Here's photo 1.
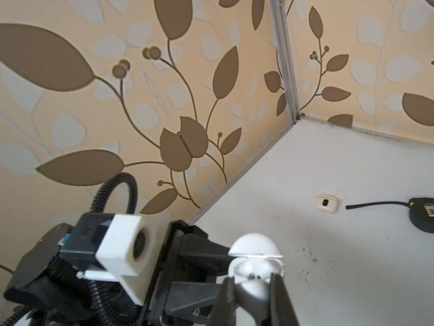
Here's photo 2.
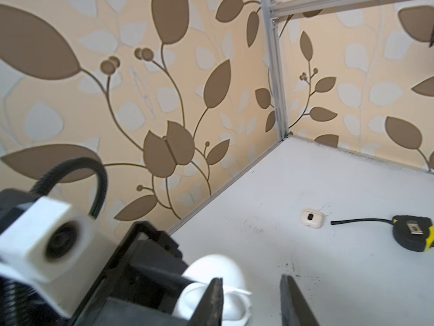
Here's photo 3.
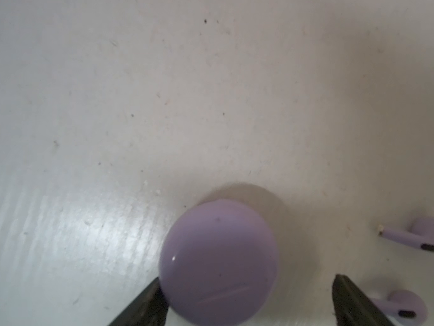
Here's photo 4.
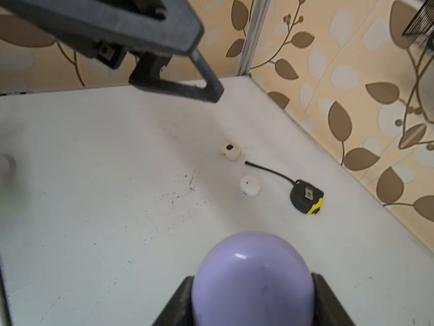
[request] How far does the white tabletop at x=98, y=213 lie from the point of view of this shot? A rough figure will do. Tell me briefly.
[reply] Roughly 38 cm.
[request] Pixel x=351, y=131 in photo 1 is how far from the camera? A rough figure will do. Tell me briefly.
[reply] Approximately 66 cm.
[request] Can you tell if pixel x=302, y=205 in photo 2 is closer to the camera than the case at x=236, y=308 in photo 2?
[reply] No.
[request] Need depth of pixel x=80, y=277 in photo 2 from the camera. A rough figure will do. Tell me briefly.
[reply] 16 cm from the camera.
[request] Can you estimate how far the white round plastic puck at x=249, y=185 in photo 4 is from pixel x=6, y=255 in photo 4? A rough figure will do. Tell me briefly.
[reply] The distance is about 37 cm.
